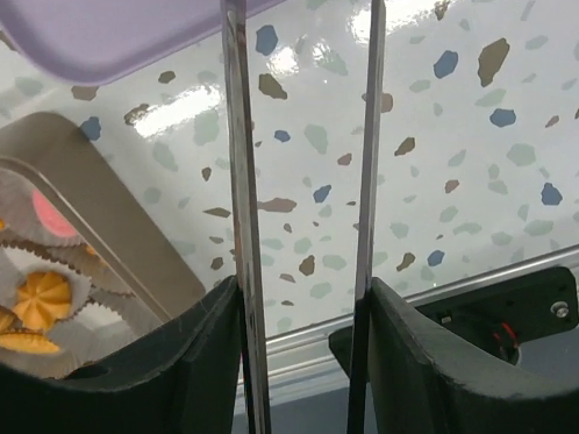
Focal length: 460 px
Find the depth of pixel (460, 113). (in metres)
0.271 metres
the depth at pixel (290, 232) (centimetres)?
32.7 centimetres
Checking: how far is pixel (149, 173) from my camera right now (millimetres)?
301 millimetres
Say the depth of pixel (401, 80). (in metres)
0.260 metres
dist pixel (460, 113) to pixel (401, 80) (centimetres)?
4.3 centimetres
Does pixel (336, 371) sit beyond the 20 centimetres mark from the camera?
yep
